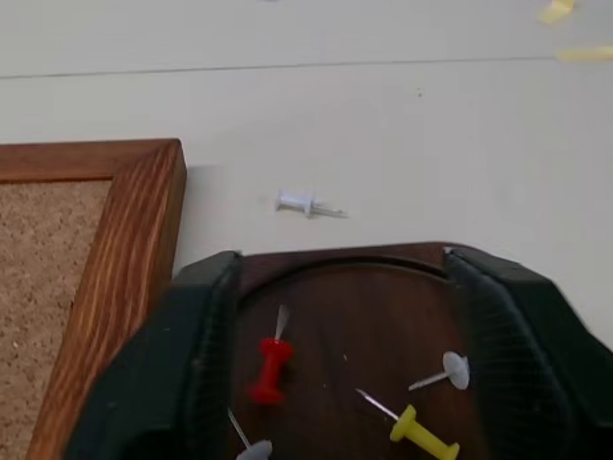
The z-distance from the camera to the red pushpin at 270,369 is 0.12 meters.
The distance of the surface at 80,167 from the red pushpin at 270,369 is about 0.09 meters.
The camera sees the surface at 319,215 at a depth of 0.17 meters.
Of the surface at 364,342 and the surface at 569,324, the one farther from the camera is the surface at 364,342.
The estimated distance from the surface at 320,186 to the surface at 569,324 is 0.12 meters.
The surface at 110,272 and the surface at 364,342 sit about 0.07 meters from each other.
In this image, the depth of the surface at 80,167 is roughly 0.16 meters.
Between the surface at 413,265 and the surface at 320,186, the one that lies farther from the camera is the surface at 320,186.
